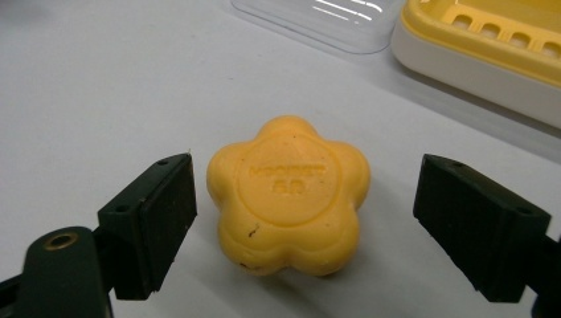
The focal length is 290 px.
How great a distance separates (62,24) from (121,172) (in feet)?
0.50

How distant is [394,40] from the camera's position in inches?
6.54

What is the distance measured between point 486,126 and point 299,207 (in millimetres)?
124

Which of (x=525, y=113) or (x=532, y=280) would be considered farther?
(x=525, y=113)

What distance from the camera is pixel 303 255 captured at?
0.10m

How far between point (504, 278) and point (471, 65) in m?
0.12

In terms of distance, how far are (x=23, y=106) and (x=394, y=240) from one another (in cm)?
22.5

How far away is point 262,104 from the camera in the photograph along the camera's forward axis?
170 mm

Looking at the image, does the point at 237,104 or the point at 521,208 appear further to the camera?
the point at 237,104

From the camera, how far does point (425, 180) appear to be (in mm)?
93

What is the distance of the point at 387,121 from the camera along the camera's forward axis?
0.16m

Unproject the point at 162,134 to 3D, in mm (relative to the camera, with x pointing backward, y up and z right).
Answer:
(-161, 14, -66)

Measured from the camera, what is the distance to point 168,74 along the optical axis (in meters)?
0.18

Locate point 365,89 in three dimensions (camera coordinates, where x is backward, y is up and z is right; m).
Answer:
(-0.172, 0.041, 0.051)

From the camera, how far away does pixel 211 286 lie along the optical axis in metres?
0.12

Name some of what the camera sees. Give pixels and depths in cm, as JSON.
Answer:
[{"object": "flower-shaped soap", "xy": [289, 195], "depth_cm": 10.2}]

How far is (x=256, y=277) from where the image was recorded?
12.0 cm

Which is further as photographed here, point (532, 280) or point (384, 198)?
point (384, 198)
